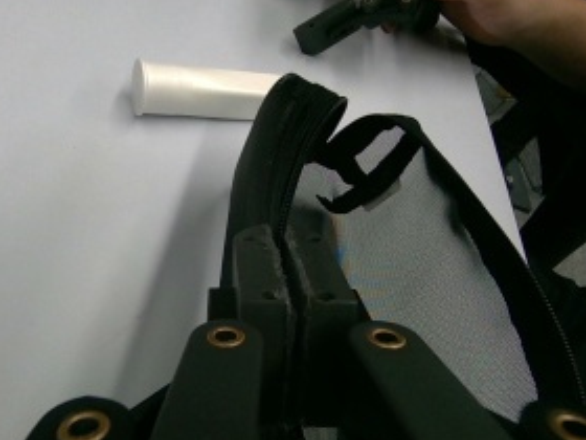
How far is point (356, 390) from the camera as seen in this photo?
7.0 centimetres

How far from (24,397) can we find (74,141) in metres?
0.12

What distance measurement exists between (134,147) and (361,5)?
6.90 inches

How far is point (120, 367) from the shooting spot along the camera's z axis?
0.510 feet

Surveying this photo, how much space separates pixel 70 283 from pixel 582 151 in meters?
0.41

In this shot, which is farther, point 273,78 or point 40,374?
point 273,78

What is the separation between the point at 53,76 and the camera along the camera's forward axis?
0.715 ft

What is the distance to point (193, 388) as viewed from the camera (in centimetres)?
5.9

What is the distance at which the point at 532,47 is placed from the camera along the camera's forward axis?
370 millimetres

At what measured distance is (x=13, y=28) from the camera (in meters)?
0.23

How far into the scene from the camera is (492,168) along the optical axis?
31.4 centimetres

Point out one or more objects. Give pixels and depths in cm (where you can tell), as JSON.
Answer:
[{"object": "mesh panel", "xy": [432, 265]}, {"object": "white box", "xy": [206, 89], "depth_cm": 22.4}]

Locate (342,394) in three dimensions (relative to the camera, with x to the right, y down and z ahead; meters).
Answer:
(0.008, 0.029, 0.077)

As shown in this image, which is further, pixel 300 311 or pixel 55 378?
pixel 55 378

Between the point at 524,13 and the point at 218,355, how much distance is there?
366 mm

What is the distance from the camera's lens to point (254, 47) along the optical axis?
0.964ft

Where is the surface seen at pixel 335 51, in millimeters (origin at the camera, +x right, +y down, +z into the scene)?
(29, -117, 326)

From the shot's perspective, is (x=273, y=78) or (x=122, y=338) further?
(x=273, y=78)
